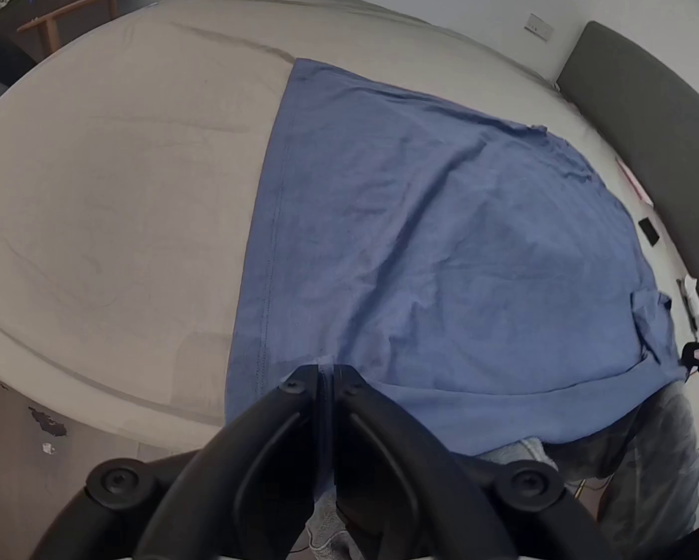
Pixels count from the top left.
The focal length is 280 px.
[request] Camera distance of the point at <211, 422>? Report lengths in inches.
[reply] ~5.3 in
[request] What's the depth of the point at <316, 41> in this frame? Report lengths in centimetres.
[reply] ~42.3 cm
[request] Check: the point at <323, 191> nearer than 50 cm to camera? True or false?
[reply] true
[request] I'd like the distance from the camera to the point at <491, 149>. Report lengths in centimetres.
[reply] ~34.6 cm
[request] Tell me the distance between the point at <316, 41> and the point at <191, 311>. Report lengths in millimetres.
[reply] ~562 mm
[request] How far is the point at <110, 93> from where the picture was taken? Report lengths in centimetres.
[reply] ~23.0 cm
